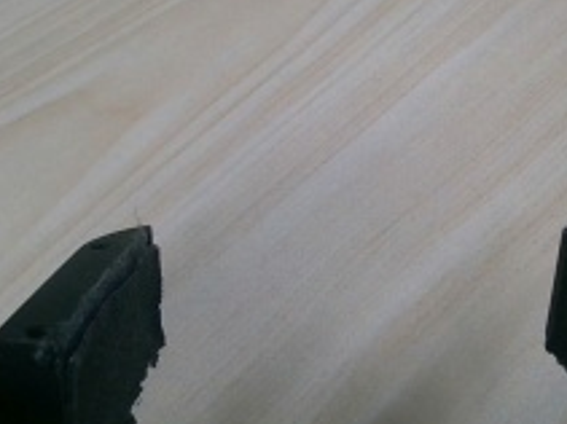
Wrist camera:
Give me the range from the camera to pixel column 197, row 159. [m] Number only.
0.161
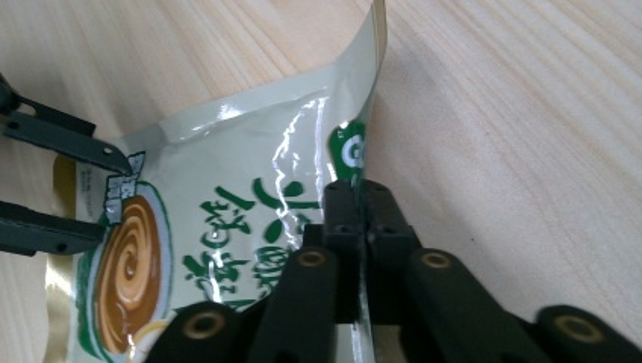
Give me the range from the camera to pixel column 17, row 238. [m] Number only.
0.115
